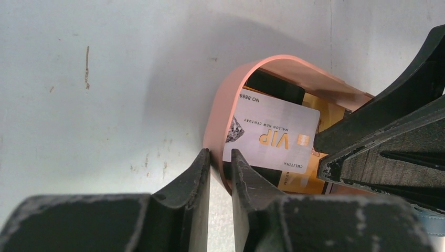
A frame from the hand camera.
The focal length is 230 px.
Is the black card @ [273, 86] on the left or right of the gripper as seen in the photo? right
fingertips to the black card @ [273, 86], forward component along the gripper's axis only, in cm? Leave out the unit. 5.4
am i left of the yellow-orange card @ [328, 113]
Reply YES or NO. YES
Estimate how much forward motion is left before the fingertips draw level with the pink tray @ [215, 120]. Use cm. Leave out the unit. 1.6
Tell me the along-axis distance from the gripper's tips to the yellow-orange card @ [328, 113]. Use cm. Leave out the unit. 5.3
